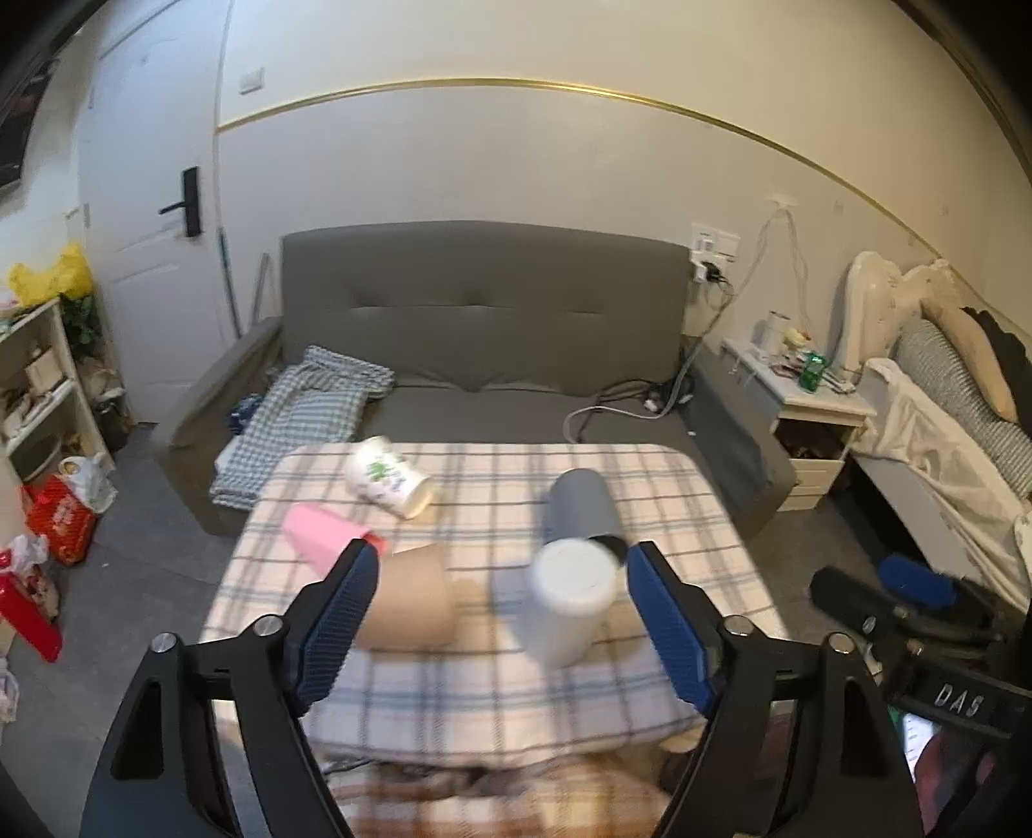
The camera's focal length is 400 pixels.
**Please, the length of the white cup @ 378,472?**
About 4.1 inches

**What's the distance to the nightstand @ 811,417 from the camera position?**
About 34.1 inches

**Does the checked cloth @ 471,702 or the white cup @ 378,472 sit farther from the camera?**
The white cup

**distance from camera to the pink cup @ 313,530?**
About 13.2 inches

